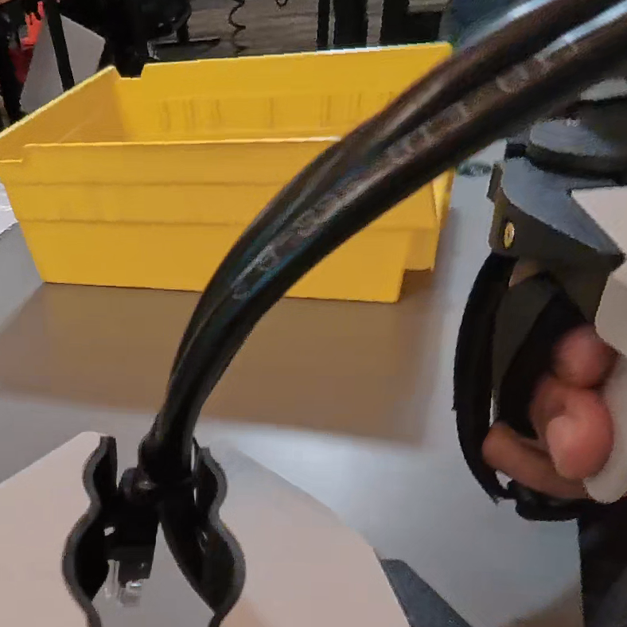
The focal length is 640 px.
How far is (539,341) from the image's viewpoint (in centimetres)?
18.3

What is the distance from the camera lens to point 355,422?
34.7 centimetres

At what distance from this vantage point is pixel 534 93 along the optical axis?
0.084m

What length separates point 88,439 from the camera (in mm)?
115

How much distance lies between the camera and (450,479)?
1.016 feet
